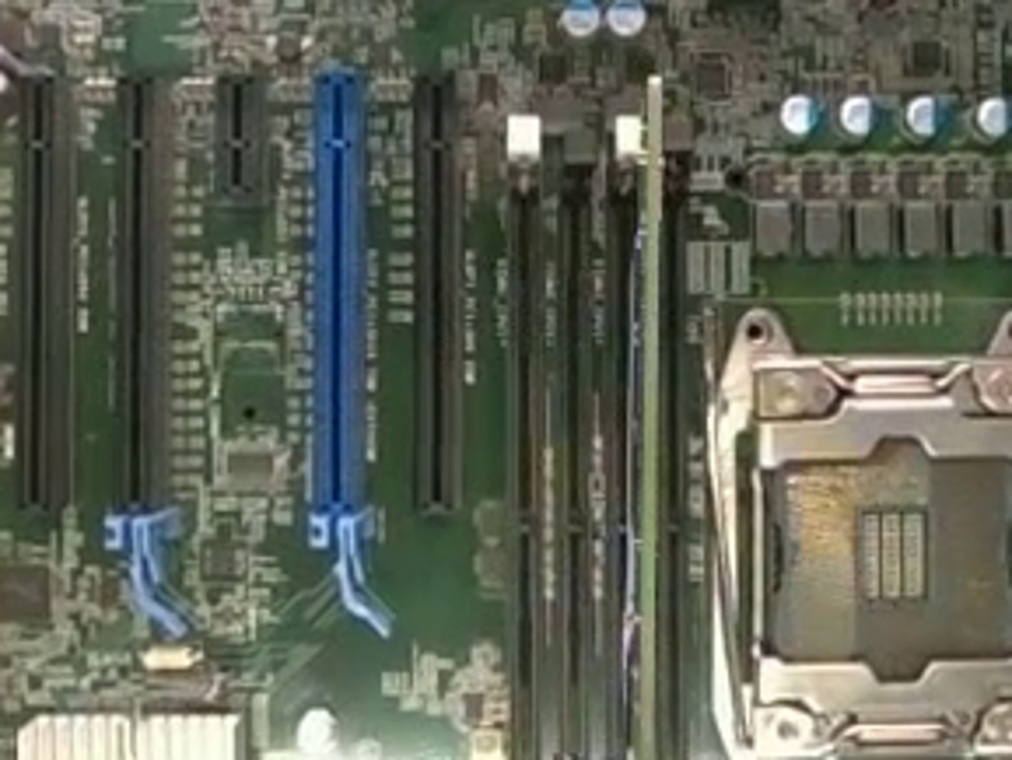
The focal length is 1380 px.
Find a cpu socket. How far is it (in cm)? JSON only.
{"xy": [894, 495], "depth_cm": 29.1}
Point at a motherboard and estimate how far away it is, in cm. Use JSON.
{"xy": [432, 344], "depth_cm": 29.0}
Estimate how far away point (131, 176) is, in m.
0.28
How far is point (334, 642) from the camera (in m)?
0.29
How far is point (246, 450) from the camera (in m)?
0.29
